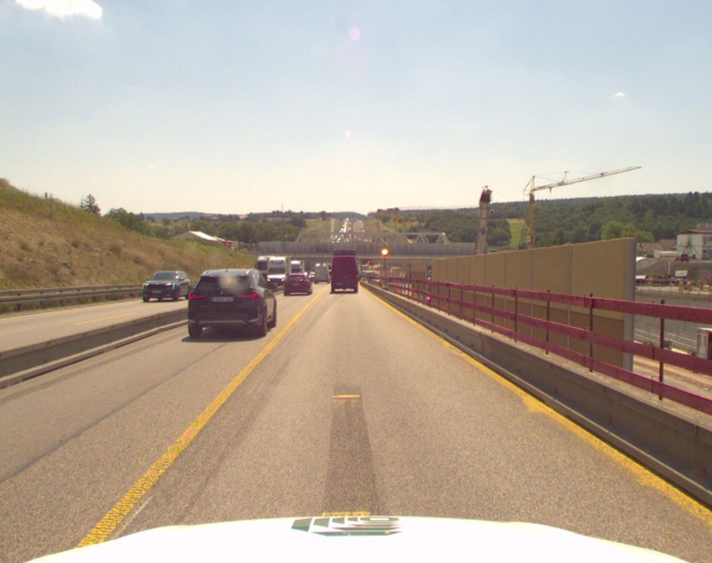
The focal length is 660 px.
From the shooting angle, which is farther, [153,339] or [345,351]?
[153,339]

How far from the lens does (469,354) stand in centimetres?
1207

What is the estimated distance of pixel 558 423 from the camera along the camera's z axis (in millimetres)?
6568

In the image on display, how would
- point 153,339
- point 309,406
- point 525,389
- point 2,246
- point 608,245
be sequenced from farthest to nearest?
point 2,246 → point 608,245 → point 153,339 → point 525,389 → point 309,406

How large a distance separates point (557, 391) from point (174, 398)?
176 inches

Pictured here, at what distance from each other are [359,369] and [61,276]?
115 ft

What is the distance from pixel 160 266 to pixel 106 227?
7749 millimetres

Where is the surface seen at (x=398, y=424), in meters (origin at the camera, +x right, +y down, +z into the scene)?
(0.41, 1.41, 6.66)

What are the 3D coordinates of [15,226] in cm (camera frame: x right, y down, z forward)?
(-2415, -384, 4555)

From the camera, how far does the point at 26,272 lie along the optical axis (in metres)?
37.1

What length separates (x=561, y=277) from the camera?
26.1m

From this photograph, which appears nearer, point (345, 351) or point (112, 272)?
point (345, 351)

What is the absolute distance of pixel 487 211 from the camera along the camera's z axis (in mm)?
67401

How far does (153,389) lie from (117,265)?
50.1 meters

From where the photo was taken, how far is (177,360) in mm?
11410

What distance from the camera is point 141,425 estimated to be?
663 centimetres

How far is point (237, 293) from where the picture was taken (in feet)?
47.6

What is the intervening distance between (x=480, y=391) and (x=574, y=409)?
1.80 meters

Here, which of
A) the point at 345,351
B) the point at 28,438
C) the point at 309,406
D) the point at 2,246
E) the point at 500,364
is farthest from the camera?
the point at 2,246

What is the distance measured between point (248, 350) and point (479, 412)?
6.64m

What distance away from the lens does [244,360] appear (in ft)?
37.5

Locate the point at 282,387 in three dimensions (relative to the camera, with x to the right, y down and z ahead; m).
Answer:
(-1.01, 1.39, 8.79)

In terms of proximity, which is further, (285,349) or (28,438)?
(285,349)
